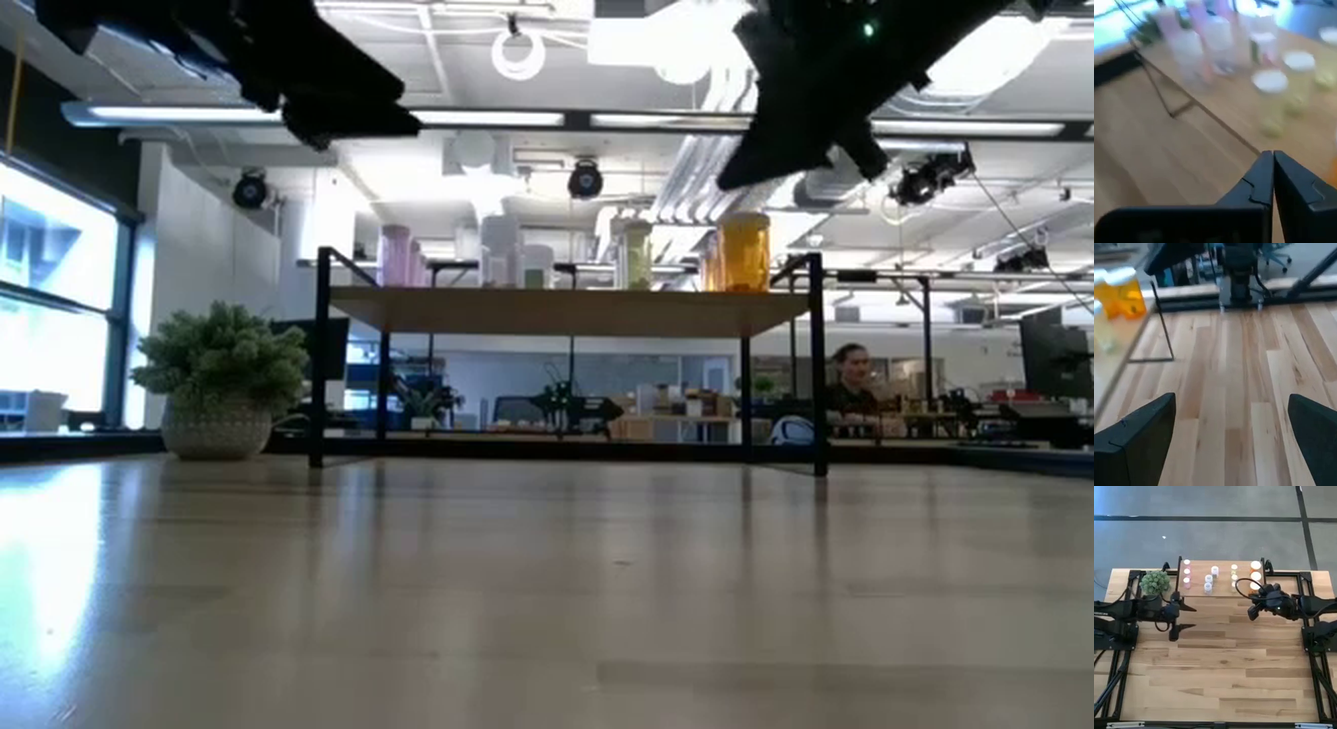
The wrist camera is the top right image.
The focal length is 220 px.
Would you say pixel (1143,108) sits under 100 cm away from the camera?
yes

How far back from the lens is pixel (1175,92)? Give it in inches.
20.4 in

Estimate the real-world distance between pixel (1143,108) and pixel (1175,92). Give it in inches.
3.0 in

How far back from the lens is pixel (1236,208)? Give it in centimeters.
3.5 cm

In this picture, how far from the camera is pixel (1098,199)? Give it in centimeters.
37.2 cm

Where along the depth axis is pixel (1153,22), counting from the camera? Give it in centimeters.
46.8 cm

